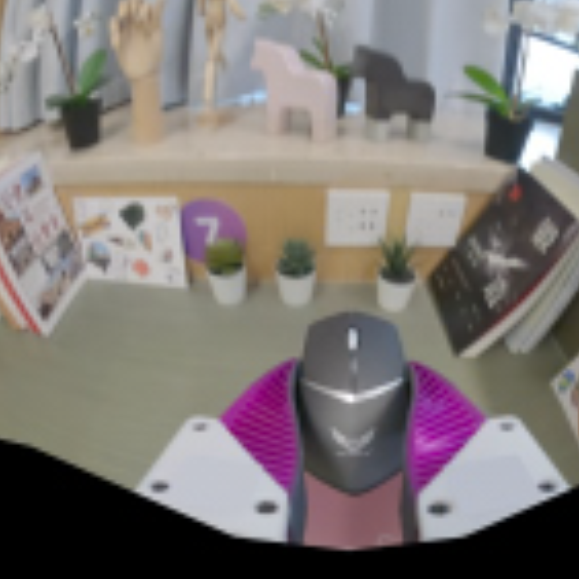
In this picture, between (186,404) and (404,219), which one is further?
(404,219)

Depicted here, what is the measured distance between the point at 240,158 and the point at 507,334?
0.461 m

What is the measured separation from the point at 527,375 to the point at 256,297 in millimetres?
422

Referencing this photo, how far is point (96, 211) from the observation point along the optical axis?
0.529 meters

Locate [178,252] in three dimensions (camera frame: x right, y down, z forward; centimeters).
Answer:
(-17.8, -5.3, 55.5)

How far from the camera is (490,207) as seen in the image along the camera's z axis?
46.9 cm

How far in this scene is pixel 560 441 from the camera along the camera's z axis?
322 mm

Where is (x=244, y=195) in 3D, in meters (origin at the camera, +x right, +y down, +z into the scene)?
(-0.067, -0.133, 0.503)

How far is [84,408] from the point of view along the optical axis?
1.289ft

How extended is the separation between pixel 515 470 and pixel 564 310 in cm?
50.8

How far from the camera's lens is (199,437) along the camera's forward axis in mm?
101

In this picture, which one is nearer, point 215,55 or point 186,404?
point 186,404

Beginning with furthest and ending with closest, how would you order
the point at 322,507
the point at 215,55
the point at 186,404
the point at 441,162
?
the point at 215,55
the point at 441,162
the point at 186,404
the point at 322,507

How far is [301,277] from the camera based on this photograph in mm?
524

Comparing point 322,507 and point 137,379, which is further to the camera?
point 137,379

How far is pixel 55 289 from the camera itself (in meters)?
0.506

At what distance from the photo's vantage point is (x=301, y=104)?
482mm

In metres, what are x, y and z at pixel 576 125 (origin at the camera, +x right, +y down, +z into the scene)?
(0.406, -0.220, 0.348)

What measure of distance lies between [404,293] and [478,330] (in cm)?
12.3

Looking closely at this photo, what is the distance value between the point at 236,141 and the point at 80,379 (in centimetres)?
43.0

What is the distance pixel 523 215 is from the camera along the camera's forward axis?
1.315 ft

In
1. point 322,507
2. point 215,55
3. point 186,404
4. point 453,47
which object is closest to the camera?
point 322,507

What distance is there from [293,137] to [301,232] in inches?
5.99
